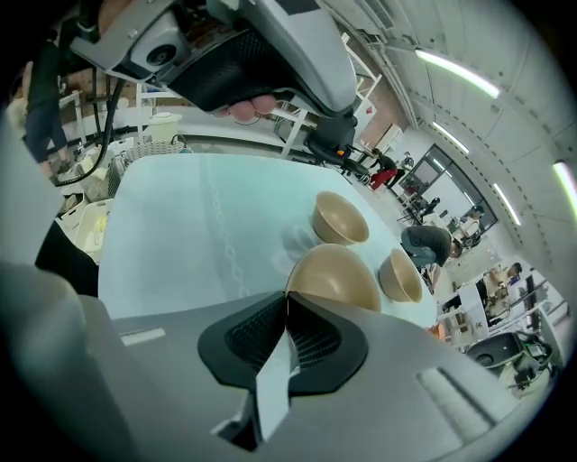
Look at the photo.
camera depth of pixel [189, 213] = 167 mm.
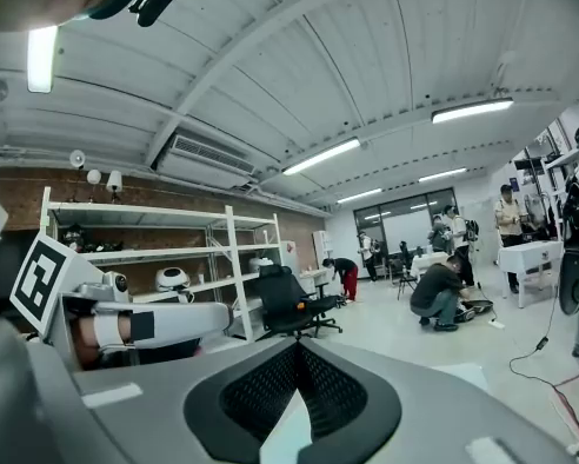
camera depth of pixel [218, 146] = 2321 mm.
